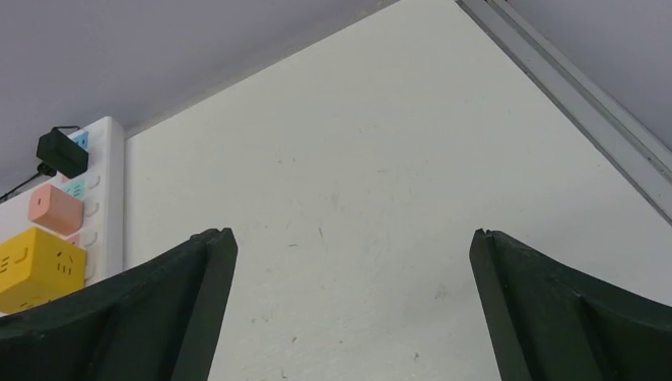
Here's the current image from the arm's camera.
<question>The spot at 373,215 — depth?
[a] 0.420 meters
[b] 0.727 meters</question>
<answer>[a] 0.420 meters</answer>
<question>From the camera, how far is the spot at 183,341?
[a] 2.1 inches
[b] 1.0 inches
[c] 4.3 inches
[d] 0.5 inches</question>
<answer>[c] 4.3 inches</answer>
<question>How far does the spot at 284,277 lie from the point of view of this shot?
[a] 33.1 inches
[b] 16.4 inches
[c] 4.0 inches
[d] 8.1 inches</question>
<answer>[b] 16.4 inches</answer>
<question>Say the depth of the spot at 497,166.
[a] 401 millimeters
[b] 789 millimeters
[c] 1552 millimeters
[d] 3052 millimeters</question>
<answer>[a] 401 millimeters</answer>
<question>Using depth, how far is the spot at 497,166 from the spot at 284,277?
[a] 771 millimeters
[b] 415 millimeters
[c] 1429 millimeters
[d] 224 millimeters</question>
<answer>[d] 224 millimeters</answer>
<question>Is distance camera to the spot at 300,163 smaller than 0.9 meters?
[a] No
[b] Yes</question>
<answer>[b] Yes</answer>
